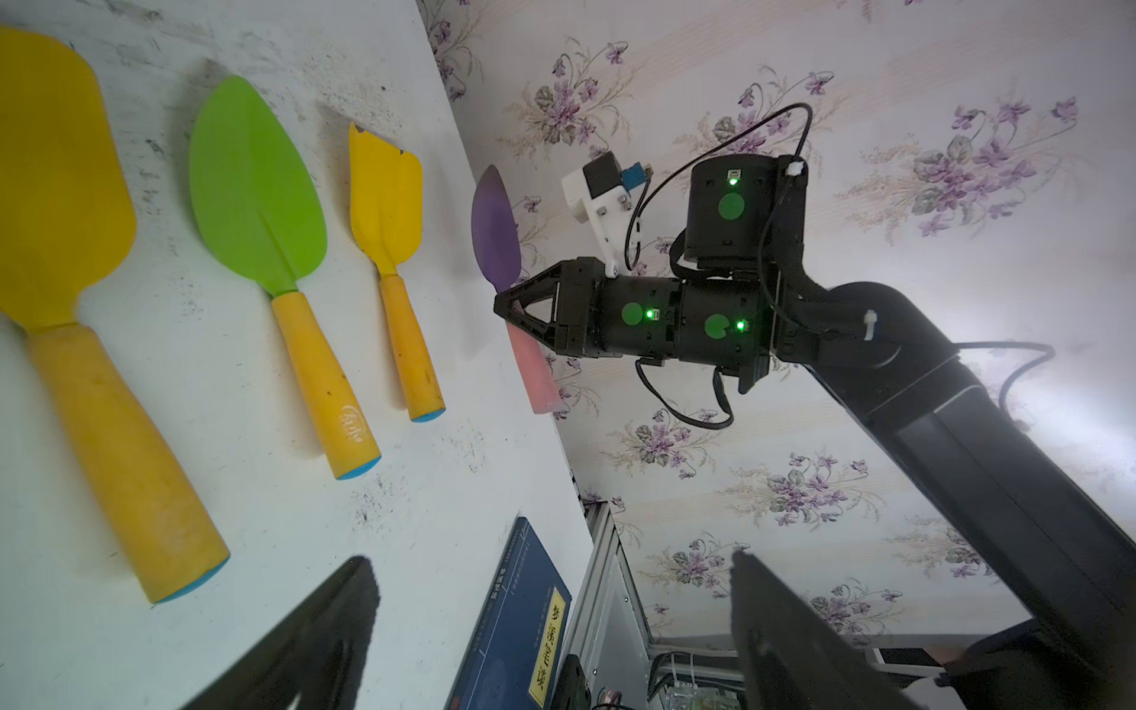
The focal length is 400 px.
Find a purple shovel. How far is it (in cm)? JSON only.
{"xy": [491, 225], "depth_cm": 37.5}
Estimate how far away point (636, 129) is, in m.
0.480
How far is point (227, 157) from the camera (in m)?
0.212
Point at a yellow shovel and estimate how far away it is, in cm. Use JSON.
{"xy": [384, 168], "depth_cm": 30.3}
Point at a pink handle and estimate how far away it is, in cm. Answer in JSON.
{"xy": [526, 361], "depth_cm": 34.8}
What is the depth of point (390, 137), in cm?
34.5
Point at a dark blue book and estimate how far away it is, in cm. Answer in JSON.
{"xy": [506, 674], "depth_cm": 33.9}
